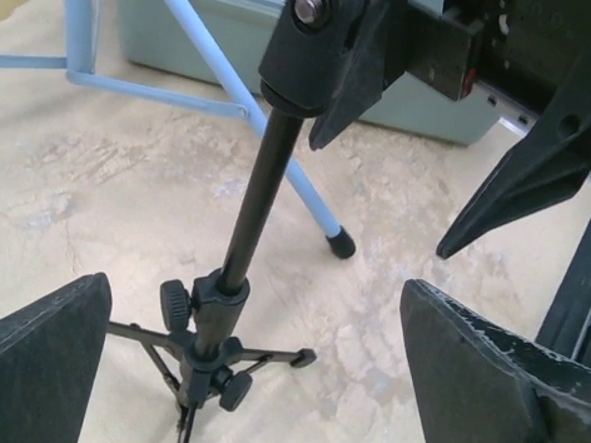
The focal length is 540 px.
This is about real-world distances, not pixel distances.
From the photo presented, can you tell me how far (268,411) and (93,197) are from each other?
216 mm

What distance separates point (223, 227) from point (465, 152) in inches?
12.04

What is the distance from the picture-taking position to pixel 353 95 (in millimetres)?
289

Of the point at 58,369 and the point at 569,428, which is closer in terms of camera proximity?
the point at 569,428

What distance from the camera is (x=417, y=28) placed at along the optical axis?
287 millimetres

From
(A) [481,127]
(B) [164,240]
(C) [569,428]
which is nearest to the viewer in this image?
(C) [569,428]

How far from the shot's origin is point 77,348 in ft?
0.41

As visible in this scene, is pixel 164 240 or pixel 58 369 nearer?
pixel 58 369

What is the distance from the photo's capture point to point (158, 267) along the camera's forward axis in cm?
41.2

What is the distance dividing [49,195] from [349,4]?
365 millimetres

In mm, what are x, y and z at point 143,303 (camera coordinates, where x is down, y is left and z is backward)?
(59, 110, -390)

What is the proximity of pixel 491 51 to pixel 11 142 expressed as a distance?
37.8 cm

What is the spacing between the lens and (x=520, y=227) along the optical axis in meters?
0.56

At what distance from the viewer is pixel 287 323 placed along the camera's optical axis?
0.41 metres

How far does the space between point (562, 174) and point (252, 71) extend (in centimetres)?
34.5

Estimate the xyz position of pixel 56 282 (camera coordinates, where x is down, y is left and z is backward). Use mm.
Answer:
(43, 170, -381)

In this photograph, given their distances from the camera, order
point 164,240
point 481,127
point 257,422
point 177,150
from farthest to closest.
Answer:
point 481,127
point 177,150
point 164,240
point 257,422

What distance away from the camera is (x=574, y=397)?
0.237 ft

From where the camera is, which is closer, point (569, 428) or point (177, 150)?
point (569, 428)

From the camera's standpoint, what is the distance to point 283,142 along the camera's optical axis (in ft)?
0.53

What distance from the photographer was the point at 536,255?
538 mm

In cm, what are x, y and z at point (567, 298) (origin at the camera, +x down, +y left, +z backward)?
(7.2, -25.6, -51.7)

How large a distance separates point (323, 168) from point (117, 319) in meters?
0.24
